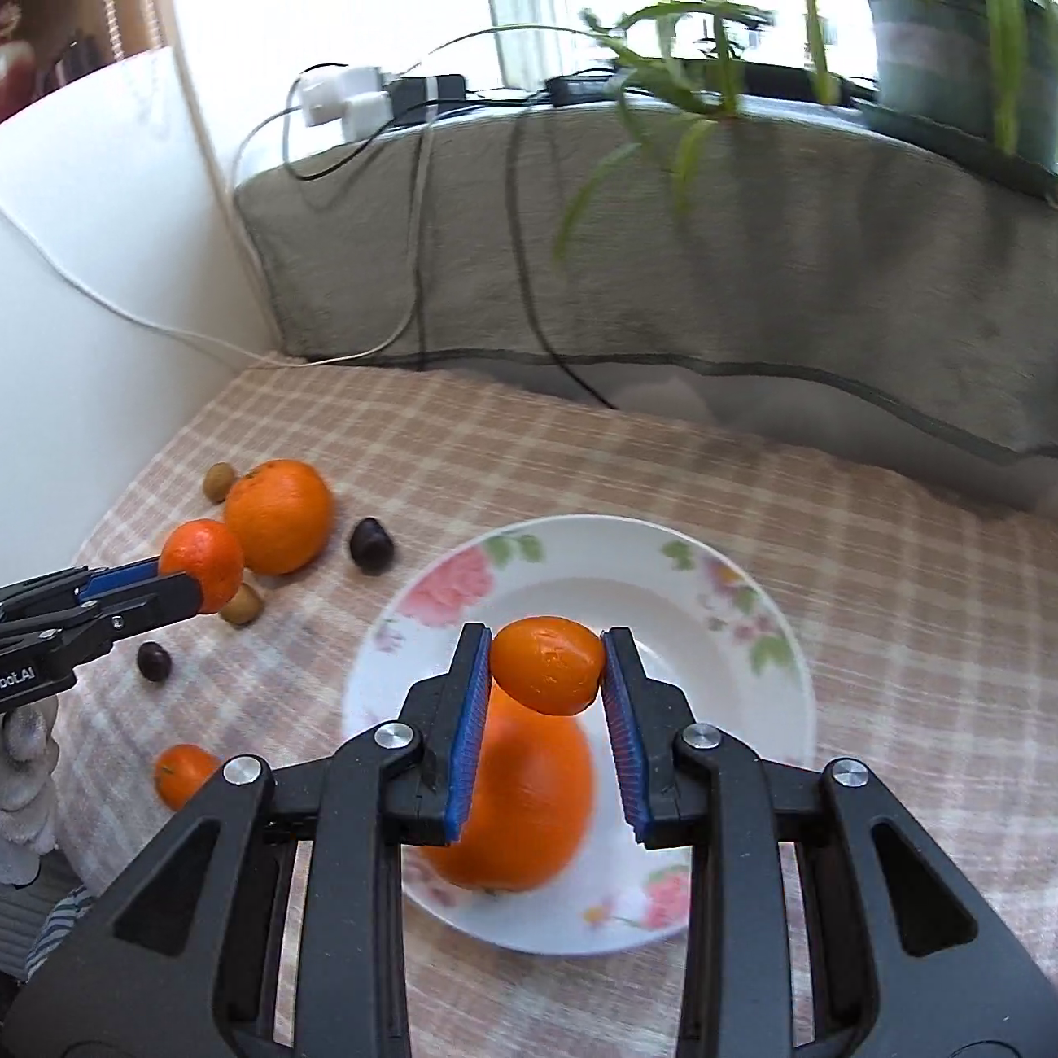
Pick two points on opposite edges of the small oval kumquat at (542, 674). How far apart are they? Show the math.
True size ≈ 2.3 cm
Edge pixels: (533, 711), (558, 616)
Size in the image = √((558 − 533)² + (711 − 616)²) = 98 px
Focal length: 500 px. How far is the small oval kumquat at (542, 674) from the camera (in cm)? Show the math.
Depth = focal length × true size / size in the image = 500 × 2.3 / 98 = 11.7 cm
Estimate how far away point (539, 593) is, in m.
0.22
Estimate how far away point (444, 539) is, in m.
0.28
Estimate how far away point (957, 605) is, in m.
0.19
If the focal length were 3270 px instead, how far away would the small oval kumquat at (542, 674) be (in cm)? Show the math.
Depth = focal length × true size / size in the image = 3270 × 2.3 / 98 = 76.7 cm
